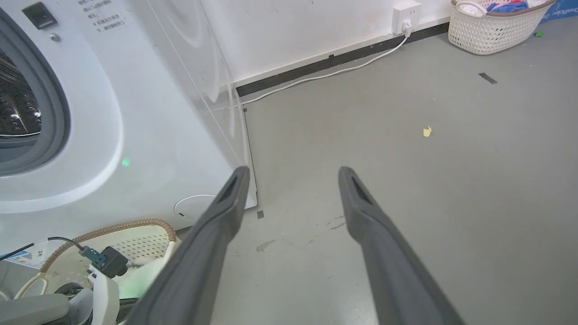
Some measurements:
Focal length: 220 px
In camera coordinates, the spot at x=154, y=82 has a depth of 269 millimeters.
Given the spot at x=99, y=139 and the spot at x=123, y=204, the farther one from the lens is the spot at x=123, y=204.
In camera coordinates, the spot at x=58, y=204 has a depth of 384 millimeters.
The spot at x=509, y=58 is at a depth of 721 millimeters.
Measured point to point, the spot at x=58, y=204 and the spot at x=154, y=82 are 330 millimeters apart.
